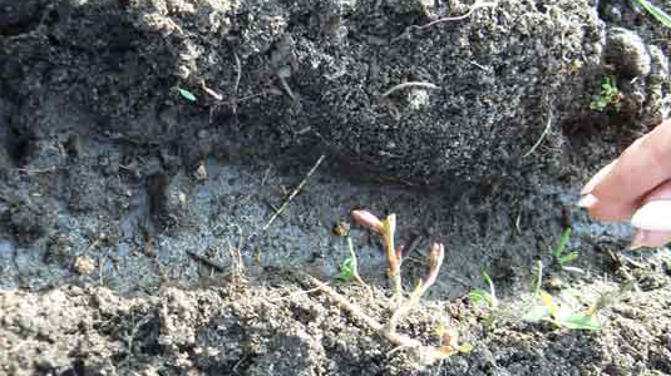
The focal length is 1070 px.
<question>So how far is the small seedling at pixel [396, 291] from the dry twig at pixel [294, 193], in cm?</question>
<answer>3.4 cm.</answer>
<question>Give me a length estimate for the dry twig at pixel [294, 193]. (in cm)</question>
<answer>2.2 cm.</answer>
<question>Distance of the small seedling at pixel [396, 291] from the lens, in cm?</question>
<answer>22.3 cm.</answer>
